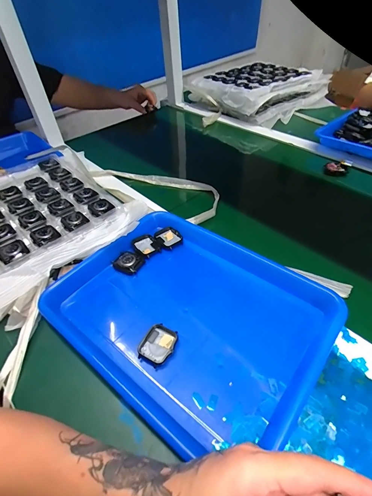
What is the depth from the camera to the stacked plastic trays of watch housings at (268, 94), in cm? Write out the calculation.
Opposite edges: (190, 81), (320, 100)
True size across the line of sight ≈ 42.0 cm
Apparent size = √((320 - 190)² + (100 - 81)²) = 131 px
Focal length ≈ 280 px
Distance from the camera = focal length · true size / apparent size = 280 · 42.0 / 131 = 89.8 cm
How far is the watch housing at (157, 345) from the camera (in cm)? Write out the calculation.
Opposite edges: (168, 328), (148, 361)
True size across the line of sight ≈ 4.7 cm
Apparent size = √((168 - 148)² + (361 - 328)²) = 39 px
Distance from the camera = focal length · true size / apparent size = 280 · 4.7 / 39 = 33.7 cm
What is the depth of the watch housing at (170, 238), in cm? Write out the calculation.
Opposite edges: (159, 243), (177, 231)
True size across the line of sight ≈ 3.7 cm
Apparent size = √((177 - 159)² + (243 - 231)²) = 22 px
Distance from the camera = focal length · true size / apparent size = 280 · 3.7 / 22 = 47.1 cm
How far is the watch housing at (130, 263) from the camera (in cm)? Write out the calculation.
Opposite edges: (138, 253), (119, 272)
True size across the line of sight ≈ 4.1 cm
Apparent size = √((138 - 119)² + (272 - 253)²) = 27 px
Distance from the camera = focal length · true size / apparent size = 280 · 4.1 / 27 = 42.5 cm
